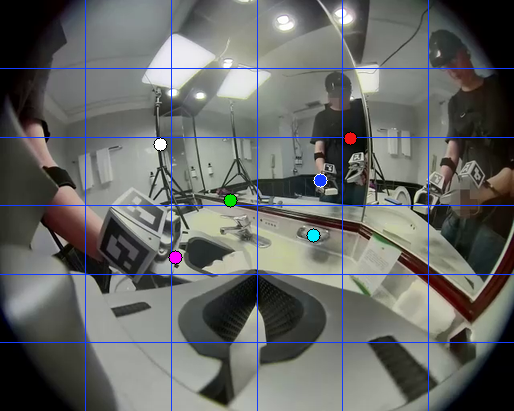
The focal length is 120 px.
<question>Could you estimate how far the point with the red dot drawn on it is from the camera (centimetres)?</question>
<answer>68.6 cm</answer>
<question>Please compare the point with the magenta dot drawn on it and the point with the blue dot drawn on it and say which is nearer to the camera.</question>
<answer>the point with the magenta dot drawn on it</answer>
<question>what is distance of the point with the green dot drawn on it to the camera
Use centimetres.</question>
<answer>75.0 cm</answer>
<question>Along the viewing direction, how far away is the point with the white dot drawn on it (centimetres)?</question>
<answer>60.1 cm</answer>
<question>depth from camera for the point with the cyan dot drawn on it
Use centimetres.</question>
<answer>38.4 cm</answer>
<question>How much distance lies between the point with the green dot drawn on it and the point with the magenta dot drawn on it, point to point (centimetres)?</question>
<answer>63.6 cm</answer>
